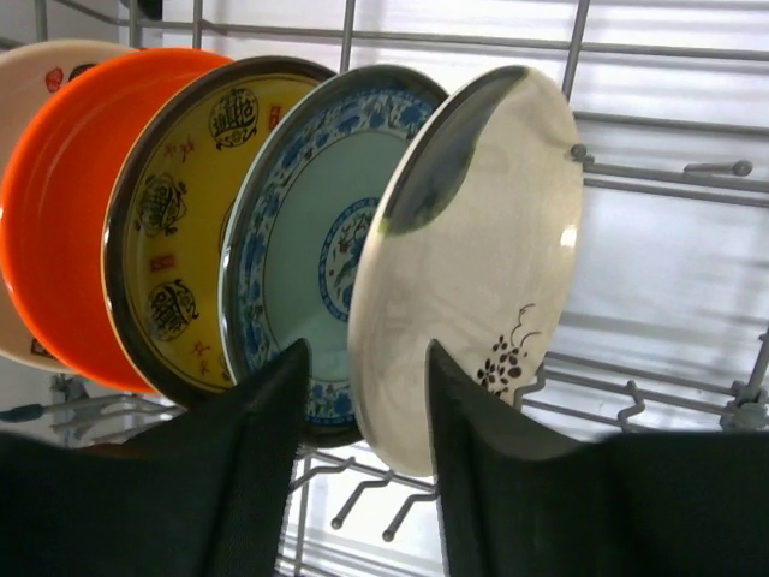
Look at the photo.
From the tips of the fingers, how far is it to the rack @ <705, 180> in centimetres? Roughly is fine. 20 cm.
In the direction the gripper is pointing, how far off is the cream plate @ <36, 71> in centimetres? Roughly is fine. 10 cm.
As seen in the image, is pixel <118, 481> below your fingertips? Yes.
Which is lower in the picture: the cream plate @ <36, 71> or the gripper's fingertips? The gripper's fingertips.
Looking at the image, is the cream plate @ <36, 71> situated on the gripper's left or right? Left.
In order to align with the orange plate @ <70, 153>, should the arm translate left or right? Left.
